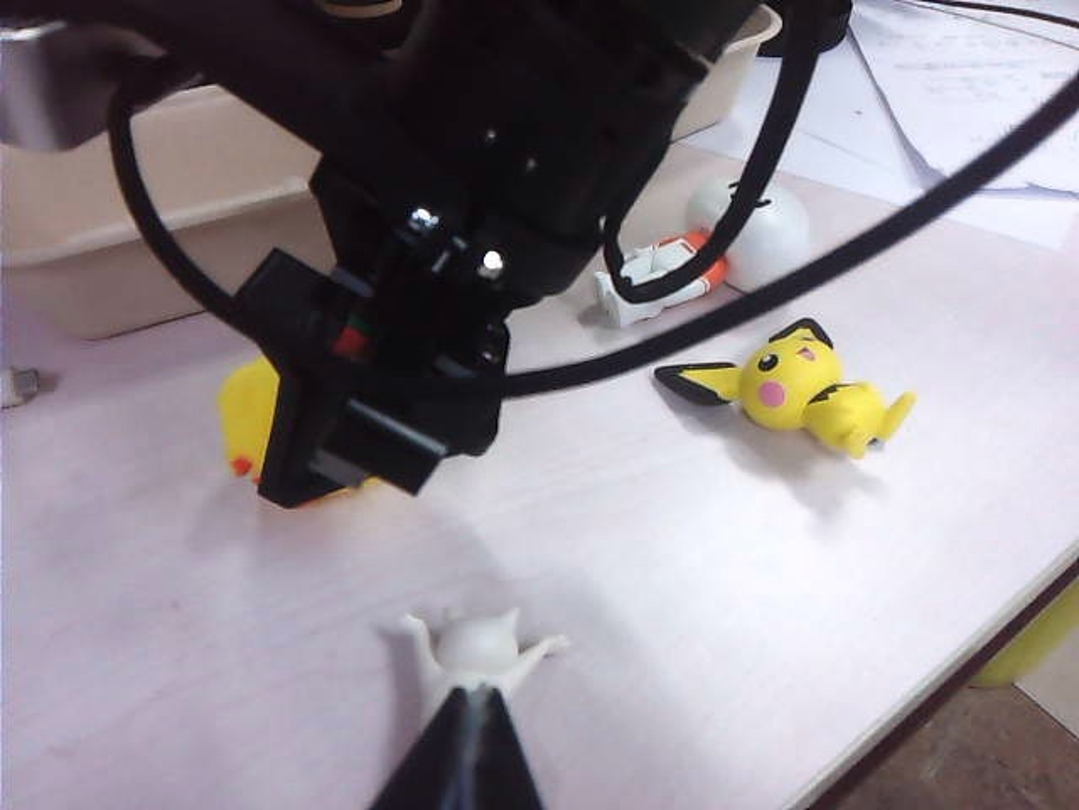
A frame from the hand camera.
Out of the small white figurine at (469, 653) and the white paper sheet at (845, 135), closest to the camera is the small white figurine.
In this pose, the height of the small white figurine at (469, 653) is 17 mm.
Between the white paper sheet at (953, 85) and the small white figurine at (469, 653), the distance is 436 mm.
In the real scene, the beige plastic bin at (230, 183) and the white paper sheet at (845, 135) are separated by 304 mm, point to point.
